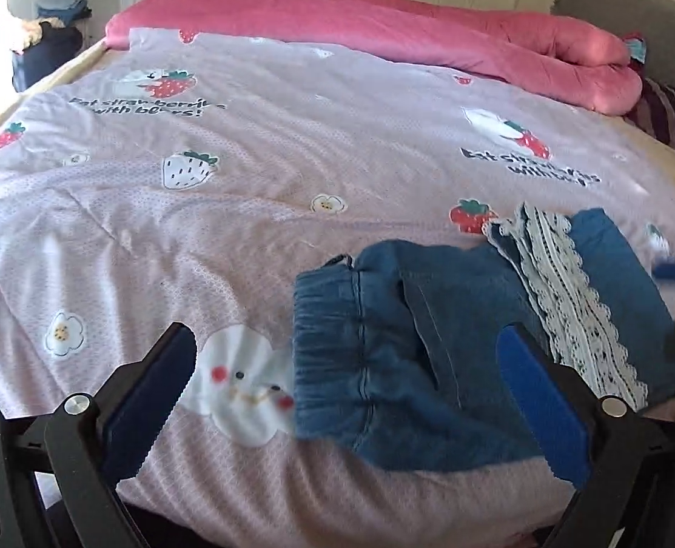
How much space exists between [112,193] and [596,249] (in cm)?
48.1

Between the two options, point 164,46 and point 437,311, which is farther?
point 164,46

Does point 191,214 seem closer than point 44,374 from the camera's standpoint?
No

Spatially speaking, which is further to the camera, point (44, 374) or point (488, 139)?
point (488, 139)

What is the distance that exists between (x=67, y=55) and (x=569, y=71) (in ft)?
6.43

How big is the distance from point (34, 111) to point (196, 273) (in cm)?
43.8

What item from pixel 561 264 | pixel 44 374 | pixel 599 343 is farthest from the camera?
pixel 561 264

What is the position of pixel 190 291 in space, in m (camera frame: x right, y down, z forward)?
(-0.104, 0.014, 0.251)

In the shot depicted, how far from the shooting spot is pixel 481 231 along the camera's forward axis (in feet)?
1.15

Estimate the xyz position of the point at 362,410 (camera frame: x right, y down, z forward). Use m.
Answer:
(0.012, 0.067, 0.174)

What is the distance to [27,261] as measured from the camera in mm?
226

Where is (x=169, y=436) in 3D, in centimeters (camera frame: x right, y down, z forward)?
(-9.6, 9.7, 18.7)

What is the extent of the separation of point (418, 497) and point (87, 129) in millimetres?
525

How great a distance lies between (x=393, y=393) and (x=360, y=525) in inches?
3.66

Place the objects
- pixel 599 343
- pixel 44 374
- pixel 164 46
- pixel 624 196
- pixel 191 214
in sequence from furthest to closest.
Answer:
pixel 164 46
pixel 624 196
pixel 191 214
pixel 599 343
pixel 44 374

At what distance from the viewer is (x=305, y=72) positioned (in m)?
0.58

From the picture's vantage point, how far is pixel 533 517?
0.21 meters

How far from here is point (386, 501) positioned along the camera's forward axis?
0.628 ft

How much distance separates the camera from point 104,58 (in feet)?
2.05

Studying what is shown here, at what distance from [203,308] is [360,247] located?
0.461 feet

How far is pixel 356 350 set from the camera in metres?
0.19

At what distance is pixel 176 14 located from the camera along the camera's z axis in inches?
26.03

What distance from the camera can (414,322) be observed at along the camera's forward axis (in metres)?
0.21
